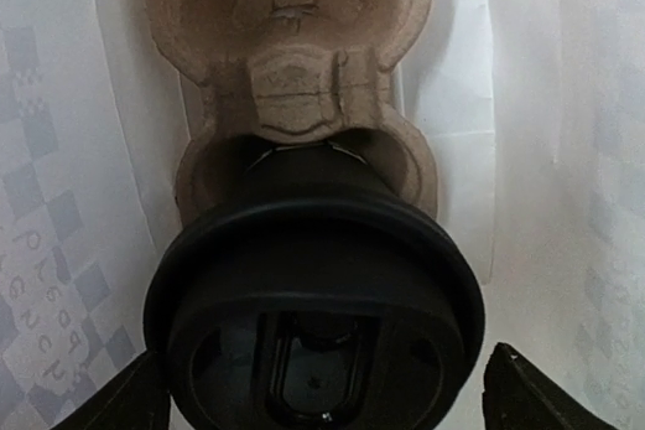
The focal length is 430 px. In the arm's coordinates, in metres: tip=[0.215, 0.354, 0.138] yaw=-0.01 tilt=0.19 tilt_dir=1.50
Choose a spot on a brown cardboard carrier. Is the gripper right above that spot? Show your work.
Brown cardboard carrier: pixel (296, 10)
Where the gripper would land: (327, 378)
Gap right in the picture ≈ -0.011 m
Gap up in the picture ≈ 0.092 m
Picture right, in the arm's axes = (cos(yaw), sin(yaw)) = (cos(-0.01), sin(-0.01)) = (1.000, -0.010)
Picture up, in the arm's axes = (-sin(yaw), cos(yaw)) = (0.010, 1.000)
Move = gap right × picture right + gap up × picture up = -0.011 × (1.000, -0.010) + 0.092 × (0.010, 1.000) = (-0.010, 0.092) m
Target = tip + move = (0.215, 0.354) + (-0.010, 0.092) = (0.205, 0.446) m
Distance to move = √((-0.010)² + 0.092²) = 0.093 m
Lined up (within 0.02 m)? 0.093 ≥ 0.02, so no
